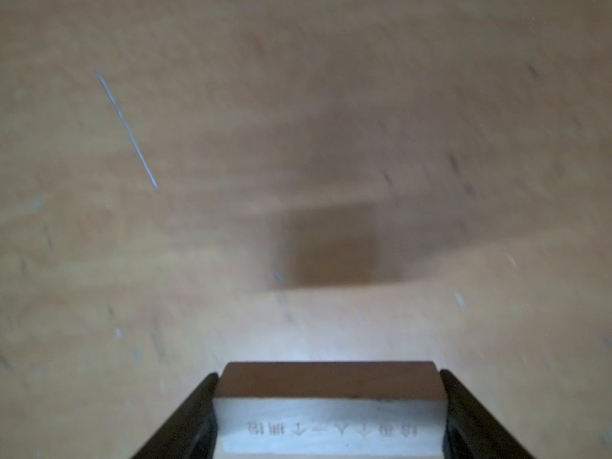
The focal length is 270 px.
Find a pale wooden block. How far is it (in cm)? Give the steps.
Pixel: (352, 409)
Opposite edges: (214, 409), (445, 409)
Apparent size = 445 - 214 = 231 px
Actual size ≈ 6.7 cm
Depth = focal length * actual size / apparent size = 270 * 6.7 / 231 = 7.8 cm
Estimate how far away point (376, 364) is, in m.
0.09
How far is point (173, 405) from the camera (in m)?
0.15
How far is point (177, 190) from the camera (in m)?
0.12
